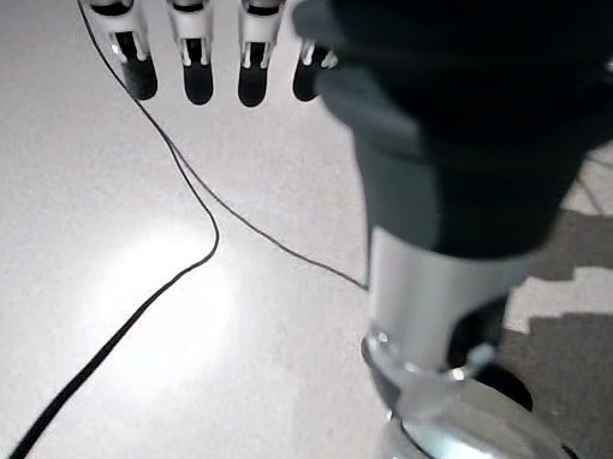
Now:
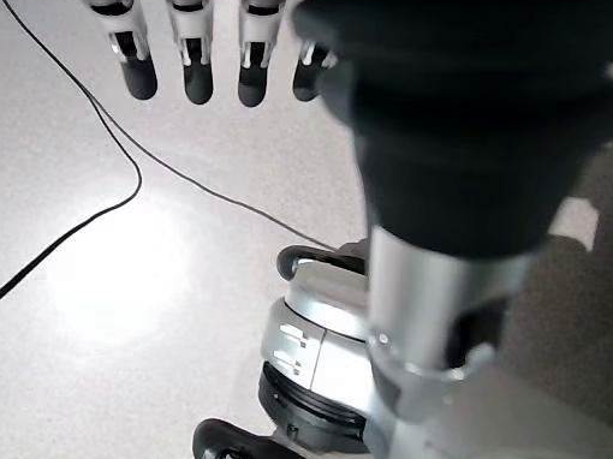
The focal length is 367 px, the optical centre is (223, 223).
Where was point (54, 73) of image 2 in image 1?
[136, 117]
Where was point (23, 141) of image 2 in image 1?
[98, 181]
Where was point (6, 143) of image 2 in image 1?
[82, 182]
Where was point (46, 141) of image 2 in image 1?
[120, 183]
